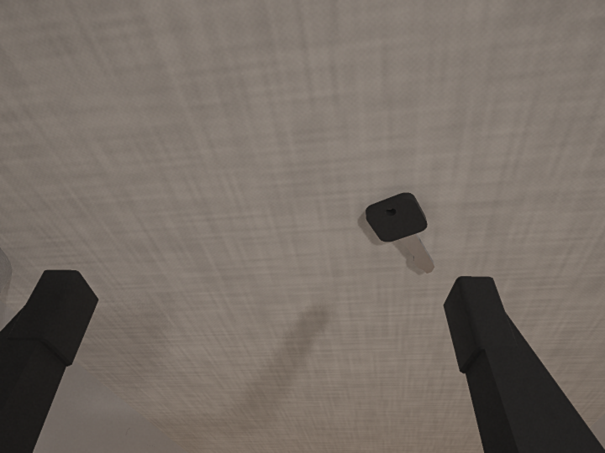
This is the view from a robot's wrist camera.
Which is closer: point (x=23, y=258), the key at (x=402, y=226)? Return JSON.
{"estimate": "key at (x=402, y=226)"}
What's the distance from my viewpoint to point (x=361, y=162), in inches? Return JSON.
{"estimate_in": 5}
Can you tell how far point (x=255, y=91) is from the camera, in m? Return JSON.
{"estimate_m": 0.12}
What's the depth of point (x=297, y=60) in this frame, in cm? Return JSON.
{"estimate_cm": 11}
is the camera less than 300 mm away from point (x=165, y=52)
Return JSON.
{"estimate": true}
